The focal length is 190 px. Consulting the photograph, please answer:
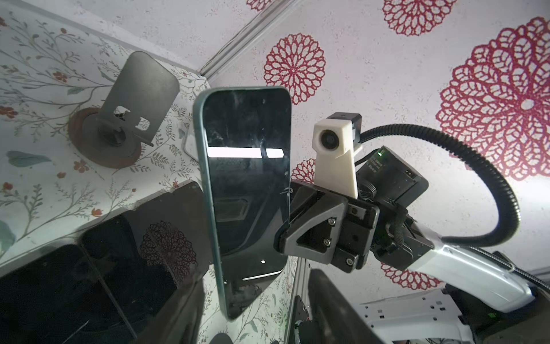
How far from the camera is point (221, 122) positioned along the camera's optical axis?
0.331 ft

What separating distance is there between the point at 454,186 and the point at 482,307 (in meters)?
0.392

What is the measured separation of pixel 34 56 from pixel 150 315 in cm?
35.3

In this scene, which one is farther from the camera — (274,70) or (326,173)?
(274,70)

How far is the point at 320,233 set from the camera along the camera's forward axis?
0.650ft

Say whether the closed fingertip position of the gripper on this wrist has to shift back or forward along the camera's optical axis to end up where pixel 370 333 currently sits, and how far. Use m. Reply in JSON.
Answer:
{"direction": "back", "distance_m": 0.038}

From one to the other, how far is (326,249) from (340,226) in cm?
2.6

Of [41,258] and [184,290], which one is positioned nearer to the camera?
[184,290]

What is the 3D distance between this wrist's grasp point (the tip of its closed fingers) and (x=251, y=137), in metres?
0.072

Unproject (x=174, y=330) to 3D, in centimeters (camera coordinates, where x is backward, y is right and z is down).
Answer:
(-6.2, -2.7, 4.8)

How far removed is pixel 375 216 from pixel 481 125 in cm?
64.2

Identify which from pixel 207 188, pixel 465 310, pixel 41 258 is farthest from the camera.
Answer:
pixel 465 310

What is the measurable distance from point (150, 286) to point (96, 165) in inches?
6.69

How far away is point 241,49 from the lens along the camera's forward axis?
26.65 inches

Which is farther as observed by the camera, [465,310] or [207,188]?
[465,310]

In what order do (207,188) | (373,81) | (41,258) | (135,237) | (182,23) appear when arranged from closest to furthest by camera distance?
(207,188), (41,258), (135,237), (182,23), (373,81)

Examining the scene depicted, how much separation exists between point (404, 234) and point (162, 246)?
34.5 cm

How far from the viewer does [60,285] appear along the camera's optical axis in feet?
0.608

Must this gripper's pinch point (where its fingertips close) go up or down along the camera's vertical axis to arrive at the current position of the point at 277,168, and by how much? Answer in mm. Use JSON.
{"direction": "up", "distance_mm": 52}

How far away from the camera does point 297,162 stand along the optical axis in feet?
2.362

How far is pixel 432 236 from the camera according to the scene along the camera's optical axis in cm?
28.7

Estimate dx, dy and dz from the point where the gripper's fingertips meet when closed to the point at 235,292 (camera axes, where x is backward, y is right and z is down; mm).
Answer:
(-51, -16, 35)

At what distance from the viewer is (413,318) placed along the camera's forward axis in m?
0.366

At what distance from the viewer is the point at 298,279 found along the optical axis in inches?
24.91

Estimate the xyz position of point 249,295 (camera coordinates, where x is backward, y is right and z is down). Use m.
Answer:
(-0.155, -0.008, 0.094)

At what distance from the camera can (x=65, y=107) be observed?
0.262m

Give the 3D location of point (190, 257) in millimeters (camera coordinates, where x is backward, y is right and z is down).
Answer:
(-321, -112, 136)
